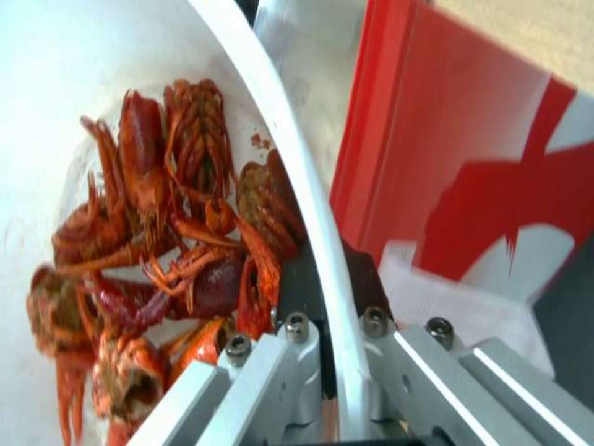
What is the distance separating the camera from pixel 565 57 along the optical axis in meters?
0.29

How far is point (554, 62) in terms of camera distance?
295 mm

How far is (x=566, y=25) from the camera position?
292mm

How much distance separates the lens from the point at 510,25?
0.32m

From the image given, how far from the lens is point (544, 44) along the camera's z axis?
0.30 meters

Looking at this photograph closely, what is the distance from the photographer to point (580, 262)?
295 millimetres

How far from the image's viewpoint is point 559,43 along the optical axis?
0.966 ft
